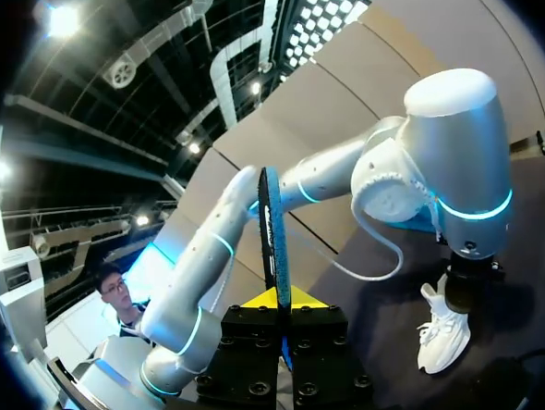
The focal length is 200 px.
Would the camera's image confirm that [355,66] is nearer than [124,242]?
Yes

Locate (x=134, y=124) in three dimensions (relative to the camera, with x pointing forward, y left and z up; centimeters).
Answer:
(382.0, 362.6, 213.1)

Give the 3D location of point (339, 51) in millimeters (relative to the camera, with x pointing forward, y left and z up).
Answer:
(1514, -673, 1664)

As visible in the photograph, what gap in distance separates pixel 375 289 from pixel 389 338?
21.6cm

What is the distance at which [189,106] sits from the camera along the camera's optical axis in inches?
204.89

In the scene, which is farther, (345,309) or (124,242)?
(124,242)

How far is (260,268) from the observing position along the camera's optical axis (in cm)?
199.0

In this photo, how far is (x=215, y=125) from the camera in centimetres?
606.5

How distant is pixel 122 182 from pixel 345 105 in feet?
19.05

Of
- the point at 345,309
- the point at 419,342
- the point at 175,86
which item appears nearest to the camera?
the point at 419,342

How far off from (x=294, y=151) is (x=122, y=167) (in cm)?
483.3

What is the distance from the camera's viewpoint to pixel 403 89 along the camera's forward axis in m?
1.50

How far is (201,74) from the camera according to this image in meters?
4.37

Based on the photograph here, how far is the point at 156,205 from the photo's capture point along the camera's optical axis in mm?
6347

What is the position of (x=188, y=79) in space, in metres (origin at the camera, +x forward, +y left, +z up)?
(4.163, 2.334, 3.448)

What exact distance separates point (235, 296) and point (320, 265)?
0.97 meters

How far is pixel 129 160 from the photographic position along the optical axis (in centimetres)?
452.4

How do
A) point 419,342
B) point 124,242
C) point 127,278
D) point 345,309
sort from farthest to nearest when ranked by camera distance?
1. point 124,242
2. point 127,278
3. point 345,309
4. point 419,342

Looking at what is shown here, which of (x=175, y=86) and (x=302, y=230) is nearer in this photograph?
(x=302, y=230)

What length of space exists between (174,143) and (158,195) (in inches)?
77.12

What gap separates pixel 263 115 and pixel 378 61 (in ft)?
4.69

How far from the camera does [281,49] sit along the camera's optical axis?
494.0cm

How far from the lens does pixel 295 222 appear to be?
1.74m
